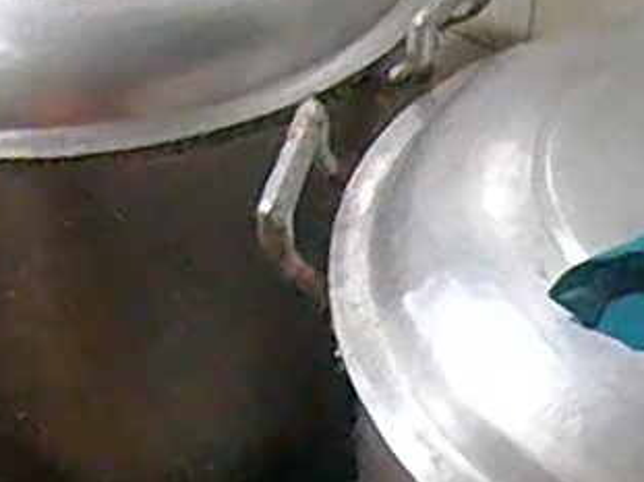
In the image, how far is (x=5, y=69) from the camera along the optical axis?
0.840 m

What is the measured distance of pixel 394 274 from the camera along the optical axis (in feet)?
2.230

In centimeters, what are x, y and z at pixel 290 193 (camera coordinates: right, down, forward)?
(-1.8, -2.8, 70.6)

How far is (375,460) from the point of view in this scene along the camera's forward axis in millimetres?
1119

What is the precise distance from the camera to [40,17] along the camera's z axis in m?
0.831

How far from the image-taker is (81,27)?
0.847 meters

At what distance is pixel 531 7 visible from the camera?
1.223m

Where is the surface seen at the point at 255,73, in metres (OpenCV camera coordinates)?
(-0.048, -0.121, 0.868)

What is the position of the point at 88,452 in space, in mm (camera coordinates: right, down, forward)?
(-235, 212, 1202)

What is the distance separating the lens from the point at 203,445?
1.219 m

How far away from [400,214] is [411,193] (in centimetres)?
1.4

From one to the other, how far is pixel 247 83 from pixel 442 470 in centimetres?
37.4

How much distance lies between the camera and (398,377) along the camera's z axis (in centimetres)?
64.0

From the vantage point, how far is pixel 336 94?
86.0 centimetres
